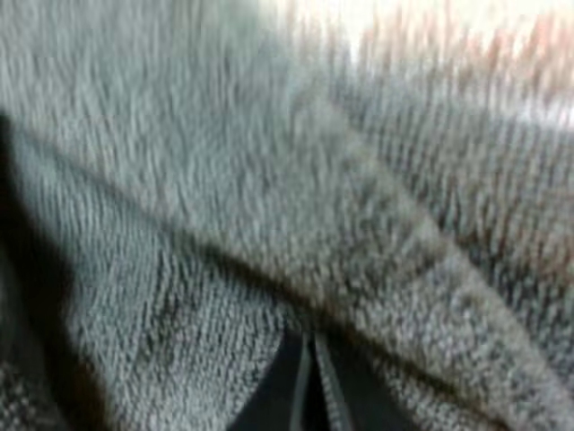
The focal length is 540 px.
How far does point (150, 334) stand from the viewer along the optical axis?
0.471 ft

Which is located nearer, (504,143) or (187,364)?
(504,143)

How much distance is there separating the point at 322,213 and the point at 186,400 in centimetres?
6.3

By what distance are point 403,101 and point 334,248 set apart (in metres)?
0.035

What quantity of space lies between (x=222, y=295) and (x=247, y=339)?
0.041 feet

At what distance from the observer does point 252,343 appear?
0.135 metres

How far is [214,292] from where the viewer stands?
0.449 ft

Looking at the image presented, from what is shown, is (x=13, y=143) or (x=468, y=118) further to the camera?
(x=13, y=143)

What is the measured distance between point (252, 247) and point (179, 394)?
4.7 centimetres

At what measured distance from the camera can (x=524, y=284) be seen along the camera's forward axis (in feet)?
0.374

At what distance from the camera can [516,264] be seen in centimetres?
11.4

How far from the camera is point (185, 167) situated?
13.1 cm

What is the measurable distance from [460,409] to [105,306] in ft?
0.304

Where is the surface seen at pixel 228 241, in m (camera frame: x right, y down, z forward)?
(-0.016, 0.004, 0.131)

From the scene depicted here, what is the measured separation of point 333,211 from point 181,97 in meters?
0.045

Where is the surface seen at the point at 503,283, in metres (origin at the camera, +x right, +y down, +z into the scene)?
(0.044, 0.012, 0.115)

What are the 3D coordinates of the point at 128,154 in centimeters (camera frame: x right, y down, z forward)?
(-4.0, -1.7, 13.3)

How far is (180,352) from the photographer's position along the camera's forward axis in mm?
143

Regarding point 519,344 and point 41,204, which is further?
point 41,204

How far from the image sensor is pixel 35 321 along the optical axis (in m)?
0.152

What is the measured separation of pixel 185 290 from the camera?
13.9 centimetres
